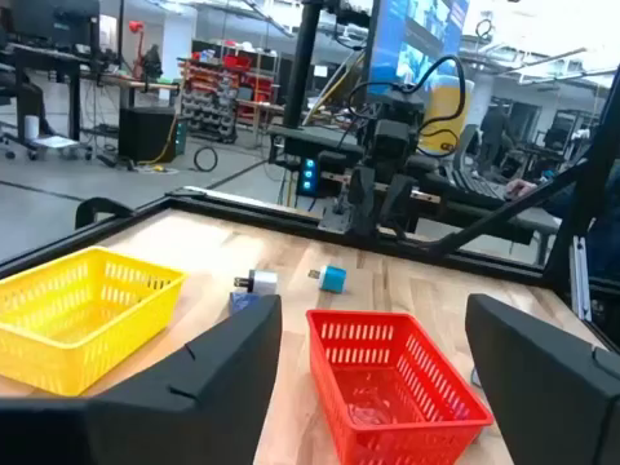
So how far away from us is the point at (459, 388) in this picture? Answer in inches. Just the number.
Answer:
12.5
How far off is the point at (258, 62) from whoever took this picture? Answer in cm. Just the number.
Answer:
493.1
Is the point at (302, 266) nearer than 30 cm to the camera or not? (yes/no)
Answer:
no
